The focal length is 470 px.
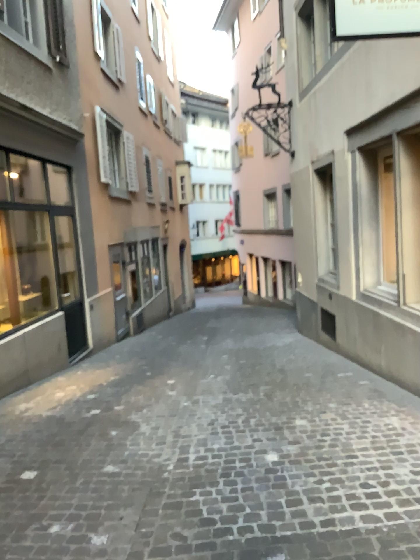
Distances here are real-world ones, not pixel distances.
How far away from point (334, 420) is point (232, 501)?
1427 mm

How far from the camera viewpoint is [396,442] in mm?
3238

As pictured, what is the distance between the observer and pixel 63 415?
4461 mm

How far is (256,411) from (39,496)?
77.7 inches

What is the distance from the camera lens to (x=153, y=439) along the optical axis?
367cm

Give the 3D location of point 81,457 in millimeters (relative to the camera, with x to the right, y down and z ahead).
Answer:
(-928, 1328, 3410)

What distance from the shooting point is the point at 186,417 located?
13.7 ft

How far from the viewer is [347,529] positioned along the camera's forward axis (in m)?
2.23

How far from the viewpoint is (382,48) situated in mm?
4445

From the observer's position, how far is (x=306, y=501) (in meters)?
2.55

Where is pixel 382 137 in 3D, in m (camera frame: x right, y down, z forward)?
(1.71, -1.34, 4.62)

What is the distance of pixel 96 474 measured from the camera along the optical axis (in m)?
3.11

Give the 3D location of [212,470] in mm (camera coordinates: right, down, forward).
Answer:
(20, 1272, 3049)

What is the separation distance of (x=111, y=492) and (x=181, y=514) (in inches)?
21.7

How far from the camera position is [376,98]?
4.55 m
